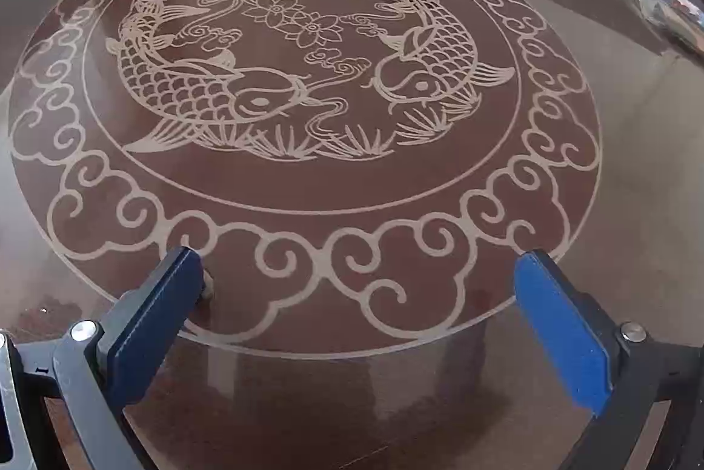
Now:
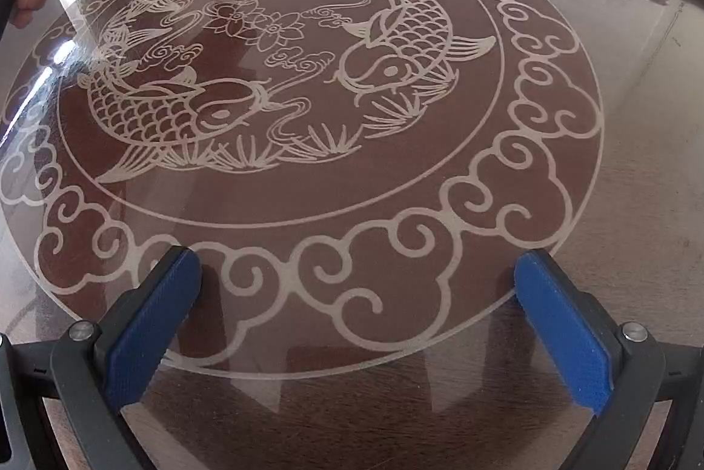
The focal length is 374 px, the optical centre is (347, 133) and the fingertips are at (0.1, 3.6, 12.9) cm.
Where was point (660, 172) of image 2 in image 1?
[645, 209]
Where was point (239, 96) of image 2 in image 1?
[278, 87]
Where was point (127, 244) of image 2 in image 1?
[156, 215]
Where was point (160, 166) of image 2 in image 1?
[195, 143]
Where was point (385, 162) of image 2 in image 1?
[414, 169]
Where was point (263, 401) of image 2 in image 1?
[290, 378]
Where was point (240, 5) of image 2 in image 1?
out of view
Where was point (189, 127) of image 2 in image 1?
[227, 109]
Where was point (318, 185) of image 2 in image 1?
[352, 182]
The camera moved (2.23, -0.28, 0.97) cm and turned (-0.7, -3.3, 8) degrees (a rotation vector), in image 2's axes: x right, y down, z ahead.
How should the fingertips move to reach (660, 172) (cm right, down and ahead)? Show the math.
Same point in image 1: (645, 209)
Lens distortion: too large to triangulate
Depth by eye ≈ 12.6 cm
Right of the camera ≈ 14.4 cm
Down from the camera ≈ 1.8 cm
From the fingertips = (right, down, depth) - fingertips = (14.4, 1.8, 12.6) - (0.1, 3.6, 12.9) = (14.3, -1.8, -0.3) cm
Between the fingers? no
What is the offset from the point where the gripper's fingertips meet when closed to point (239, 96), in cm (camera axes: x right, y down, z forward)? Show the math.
Same point in image 1: (278, 87)
Lens distortion: small
Corrected for the turn = (278, 87) rotated by (0.7, 3.3, -8) degrees = (294, 91)
Parallax in x = 294 - 239 = 55 px
Pixels from centre = 294 - 347 = -53 px
Depth = (focal length * move right - pixels from centre * move ahead) / parallax = (374 * 2.23 - (-53) * 0.97) / 55 = (834.02 - (-51.41)) / 55 = 885.43 / 55 = 16.1 cm
Right of the camera ≈ -4.8 cm
Down from the camera ≈ -1.6 cm
From the fingertips = (right, down, depth) - fingertips = (-4.8, -1.6, 16.1) - (0.1, 3.6, 12.9) = (-4.9, -5.2, 3.2) cm
Between the fingers? no
